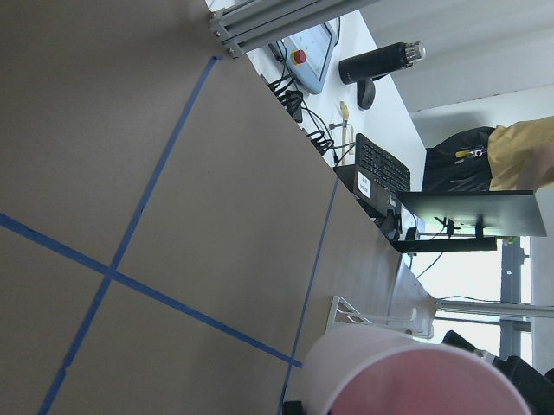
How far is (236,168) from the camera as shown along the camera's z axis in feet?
2.055

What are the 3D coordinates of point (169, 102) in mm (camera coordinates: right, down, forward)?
(-142, -141, 528)

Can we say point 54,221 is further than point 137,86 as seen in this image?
No

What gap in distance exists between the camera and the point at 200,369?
544mm

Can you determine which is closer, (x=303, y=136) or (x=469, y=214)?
(x=303, y=136)

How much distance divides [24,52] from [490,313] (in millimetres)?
1393

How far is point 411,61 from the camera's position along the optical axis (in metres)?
1.065

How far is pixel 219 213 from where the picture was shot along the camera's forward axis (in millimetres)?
590

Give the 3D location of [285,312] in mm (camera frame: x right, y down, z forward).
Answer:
(14, 180, 706)

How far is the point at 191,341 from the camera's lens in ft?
1.752

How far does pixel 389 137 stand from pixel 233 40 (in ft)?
3.176

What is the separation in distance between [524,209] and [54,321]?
3.448 ft

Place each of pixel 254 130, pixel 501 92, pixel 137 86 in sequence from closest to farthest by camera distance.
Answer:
pixel 137 86 → pixel 254 130 → pixel 501 92

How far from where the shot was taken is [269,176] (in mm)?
693

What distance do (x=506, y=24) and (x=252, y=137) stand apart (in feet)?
7.306

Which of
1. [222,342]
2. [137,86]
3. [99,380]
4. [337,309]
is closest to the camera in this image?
[99,380]

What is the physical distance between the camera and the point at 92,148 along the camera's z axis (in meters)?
0.439

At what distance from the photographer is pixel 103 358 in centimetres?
43.4

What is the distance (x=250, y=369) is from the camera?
624 mm

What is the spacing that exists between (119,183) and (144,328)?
173 mm

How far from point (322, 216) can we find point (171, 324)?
0.412 meters

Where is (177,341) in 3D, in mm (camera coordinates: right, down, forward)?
(-128, 168, 514)

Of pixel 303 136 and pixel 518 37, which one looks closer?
pixel 303 136
